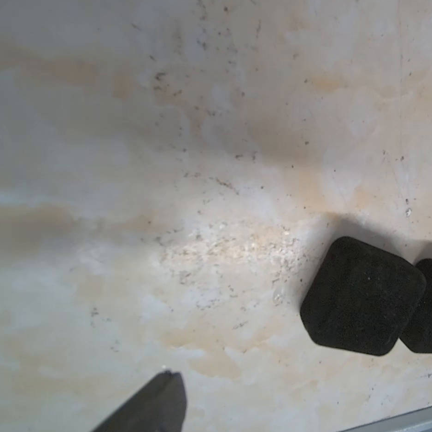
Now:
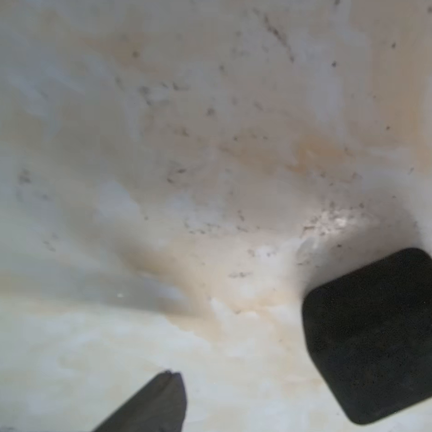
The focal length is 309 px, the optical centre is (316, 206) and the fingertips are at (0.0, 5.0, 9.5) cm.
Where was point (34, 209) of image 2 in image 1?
[102, 329]
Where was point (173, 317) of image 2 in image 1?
[202, 370]
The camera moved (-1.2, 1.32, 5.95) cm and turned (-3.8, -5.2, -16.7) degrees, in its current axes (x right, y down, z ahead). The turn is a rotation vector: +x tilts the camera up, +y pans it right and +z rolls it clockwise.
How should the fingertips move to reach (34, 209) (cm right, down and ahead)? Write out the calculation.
Match in image 1: (102, 329)
Lens distortion: small
Corrected for the turn = (102, 329) rotated by (3.8, 5.2, 16.7) degrees = (123, 243)
Shift in x = 123 - 34 = 89 px
Pixels from centre = 123 - 316 = -193 px
Depth = (focal length × move right - pixels from centre × move ahead) / shift = (309 × (-1.2) - (-193) × 5.95) / 89 = (-370.8 - (-1148.35)) / 89 = 777.55 / 89 = 8.7 cm
Right of the camera = (x - centre x) × depth / focal length = (34 - 316) × 8.7 / 309 = -7.9 cm
Down from the camera = (y - centre y) × depth / focal length = (209 - 206) × 8.7 / 309 = 0.1 cm
From the fingertips = (right, down, depth) - fingertips = (-7.9, 0.1, 8.7) - (0.0, 5.0, 9.5) = (-7.9, -4.9, -0.8) cm
Between the fingers? no
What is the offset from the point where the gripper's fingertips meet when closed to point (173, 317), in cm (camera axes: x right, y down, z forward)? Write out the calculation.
Match in image 1: (202, 370)
Lens distortion: small, but non-square pixels can throw off triangulation
Depth by eye ≈ 11.1 cm
Right of the camera ≈ -5.1 cm
Down from the camera ≈ 3.7 cm
From the fingertips = (right, down, depth) - fingertips = (-5.1, 3.7, 11.1) - (0.0, 5.0, 9.5) = (-5.1, -1.3, 1.6) cm
Between the fingers? no
